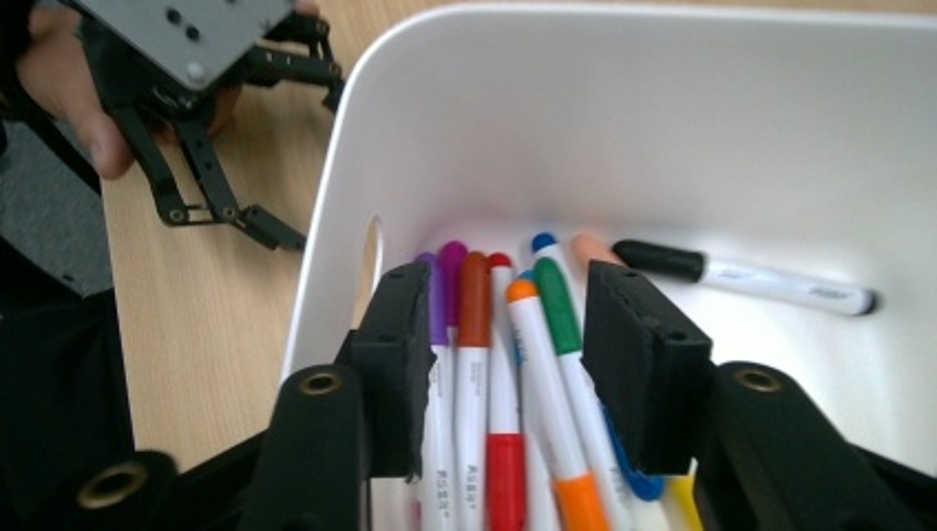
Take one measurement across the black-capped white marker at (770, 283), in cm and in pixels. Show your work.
Physical size ≈ 13.7 cm
Opposite edges: (614, 250), (876, 306)
Apparent size = √((876 − 614)² + (306 − 250)²) = 268 px
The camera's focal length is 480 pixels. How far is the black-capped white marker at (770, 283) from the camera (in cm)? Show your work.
Distance = focal length × physical size / apparent size = 480 × 13.7 / 268 = 24.5 cm
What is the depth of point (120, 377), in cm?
30.5
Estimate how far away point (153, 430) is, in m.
0.24
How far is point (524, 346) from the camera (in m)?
0.22
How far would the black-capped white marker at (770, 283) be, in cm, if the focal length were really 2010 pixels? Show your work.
Distance = focal length × physical size / apparent size = 2010 × 13.7 / 268 = 102.8 cm
